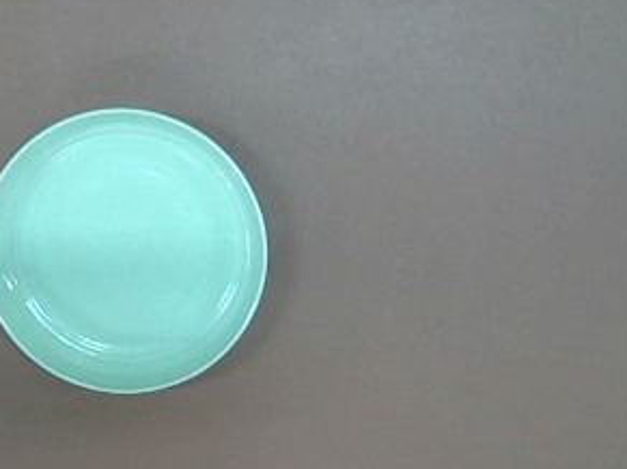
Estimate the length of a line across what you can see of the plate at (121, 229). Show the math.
Real span ≈ 19.8 cm
Opposite edges: (122, 108), (122, 392)
Span in the image = 392 − 108 = 284 px
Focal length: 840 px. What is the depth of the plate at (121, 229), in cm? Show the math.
Depth = focal length × real span ÷ span in the image = 840 × 19.8 ÷ 284 = 58.6 cm
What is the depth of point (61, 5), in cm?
56.9
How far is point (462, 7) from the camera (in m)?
0.567
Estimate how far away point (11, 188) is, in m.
0.574
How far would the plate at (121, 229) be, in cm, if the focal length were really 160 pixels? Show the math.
Depth = focal length × real span ÷ span in the image = 160 × 19.8 ÷ 284 = 11.2 cm
